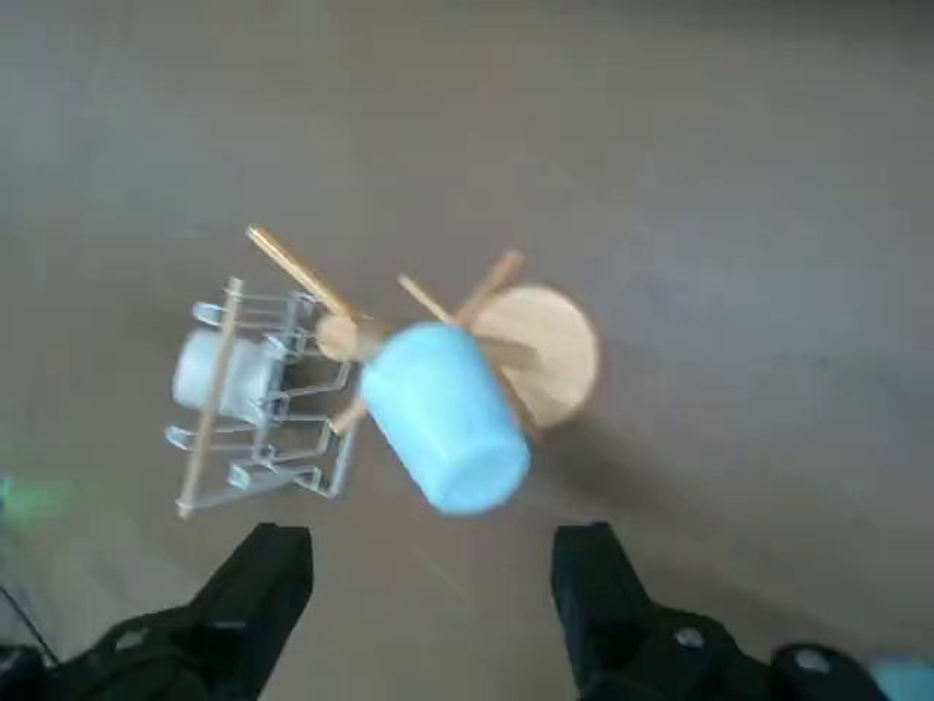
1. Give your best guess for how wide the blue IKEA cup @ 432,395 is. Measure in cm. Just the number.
6.4
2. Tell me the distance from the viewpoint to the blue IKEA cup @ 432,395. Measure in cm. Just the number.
28.8
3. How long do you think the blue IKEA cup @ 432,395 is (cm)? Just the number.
10.5
